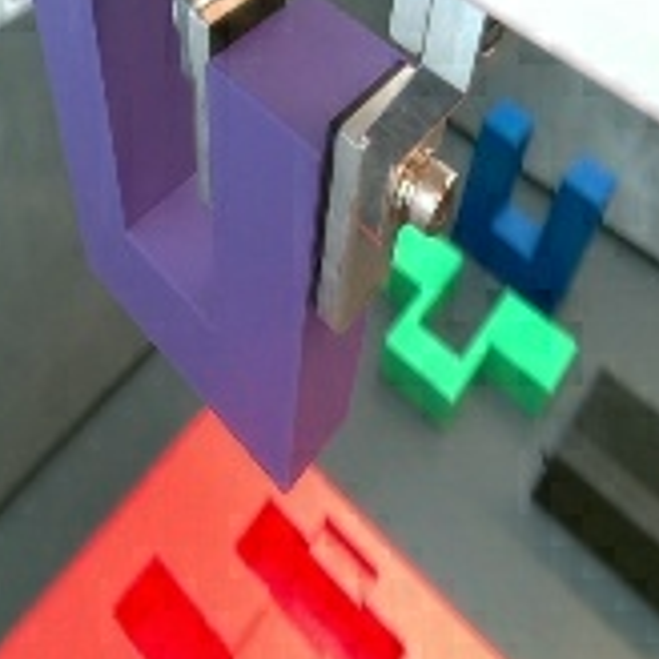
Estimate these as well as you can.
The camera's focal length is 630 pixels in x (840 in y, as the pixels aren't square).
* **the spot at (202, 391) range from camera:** 0.21 metres
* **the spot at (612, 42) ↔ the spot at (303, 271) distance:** 0.08 metres
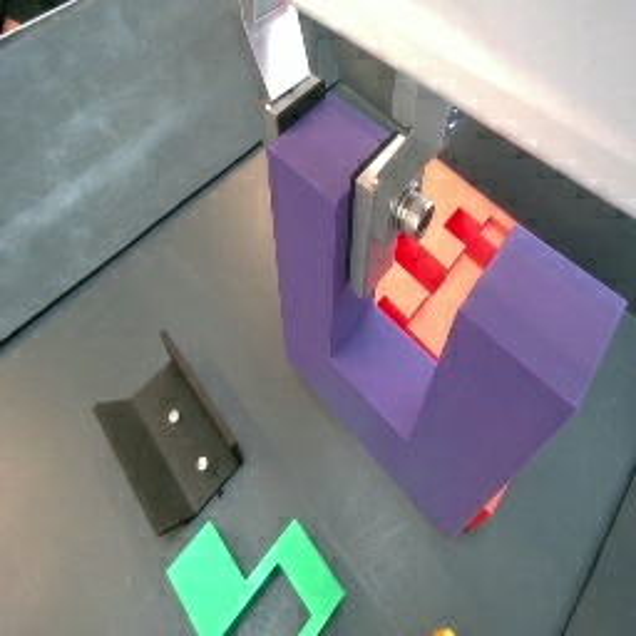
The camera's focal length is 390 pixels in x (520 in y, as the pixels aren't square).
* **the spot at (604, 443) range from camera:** 0.39 metres
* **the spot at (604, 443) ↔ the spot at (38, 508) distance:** 0.56 metres
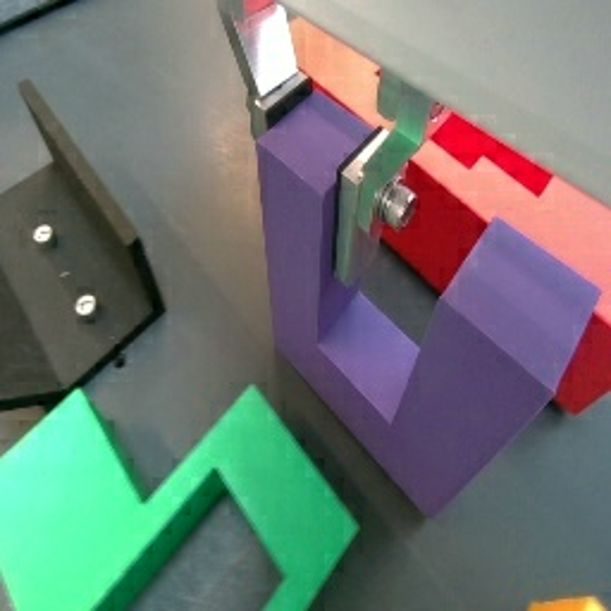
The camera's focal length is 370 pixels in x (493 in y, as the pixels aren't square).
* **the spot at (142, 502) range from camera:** 0.14 metres
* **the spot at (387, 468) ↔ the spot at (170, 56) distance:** 0.29 metres
